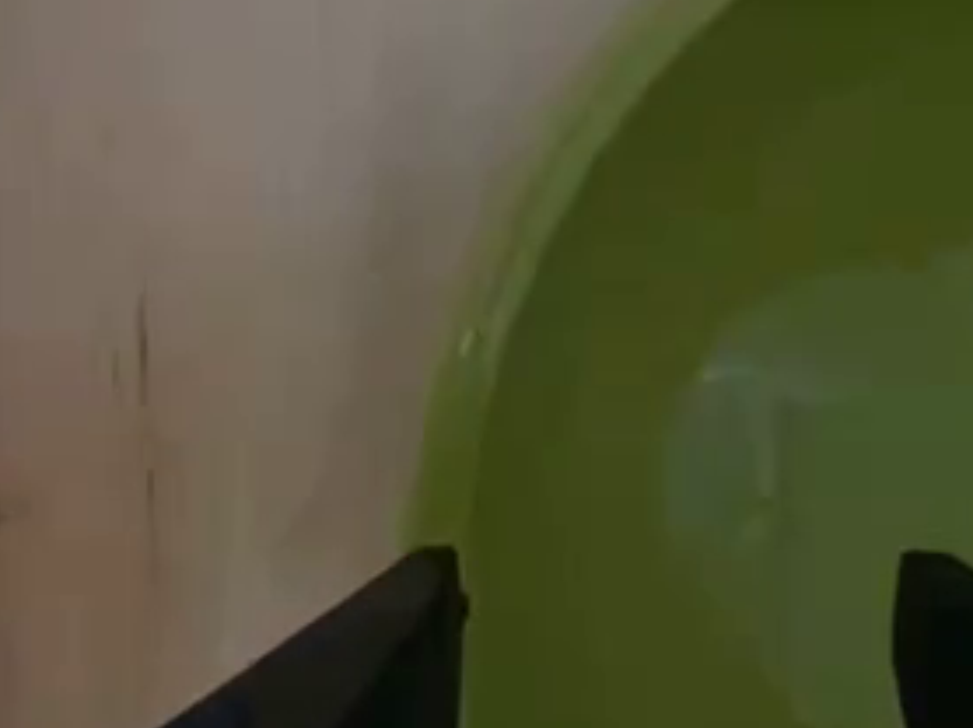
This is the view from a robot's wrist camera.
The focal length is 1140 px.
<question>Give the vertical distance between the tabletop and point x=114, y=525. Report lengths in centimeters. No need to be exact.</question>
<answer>It's 0 cm up.</answer>
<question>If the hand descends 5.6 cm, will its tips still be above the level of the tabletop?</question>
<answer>yes</answer>
